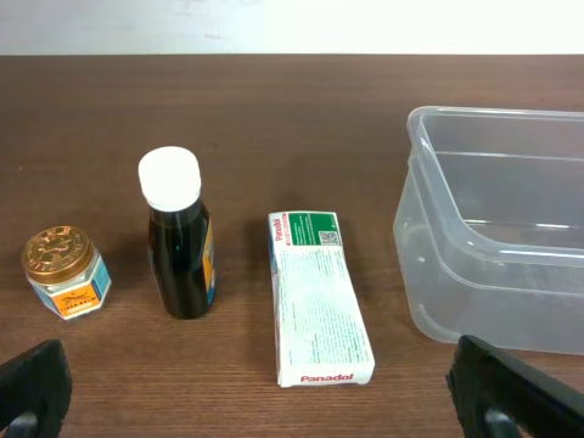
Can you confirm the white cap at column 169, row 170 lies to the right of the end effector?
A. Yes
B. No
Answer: B
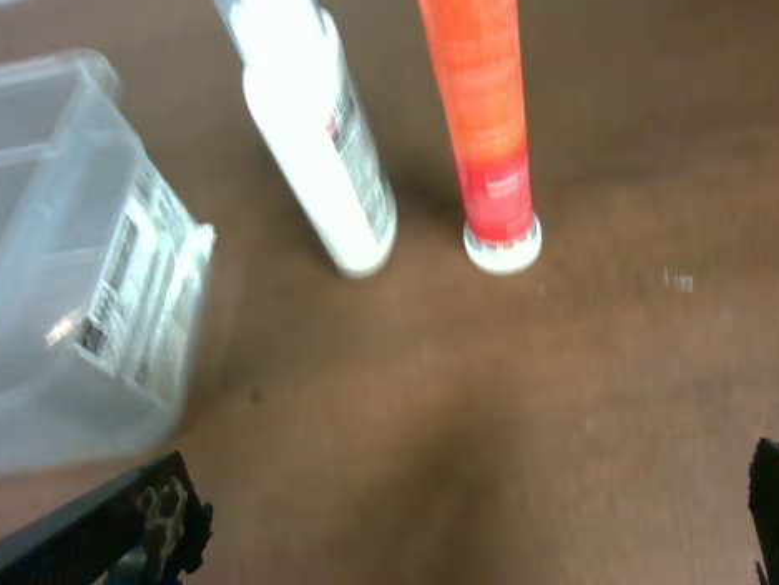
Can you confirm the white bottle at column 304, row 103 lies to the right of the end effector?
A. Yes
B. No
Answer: B
